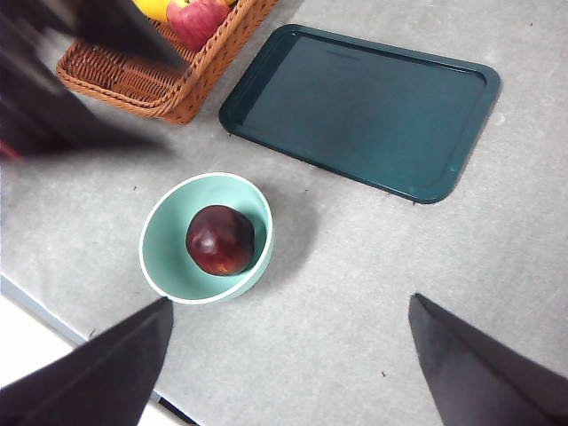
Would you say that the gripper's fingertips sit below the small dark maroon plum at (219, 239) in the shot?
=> yes
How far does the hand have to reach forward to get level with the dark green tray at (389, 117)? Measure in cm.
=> roughly 31.0 cm
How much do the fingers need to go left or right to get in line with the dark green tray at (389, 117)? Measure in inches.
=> right by 3.9 in
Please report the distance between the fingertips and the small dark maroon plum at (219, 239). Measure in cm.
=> roughly 21.9 cm
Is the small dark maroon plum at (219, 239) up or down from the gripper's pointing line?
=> down
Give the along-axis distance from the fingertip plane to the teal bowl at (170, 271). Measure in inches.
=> roughly 8.5 in
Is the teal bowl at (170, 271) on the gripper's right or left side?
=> left
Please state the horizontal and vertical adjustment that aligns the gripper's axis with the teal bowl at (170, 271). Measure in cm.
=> left by 10.9 cm, down by 11.0 cm
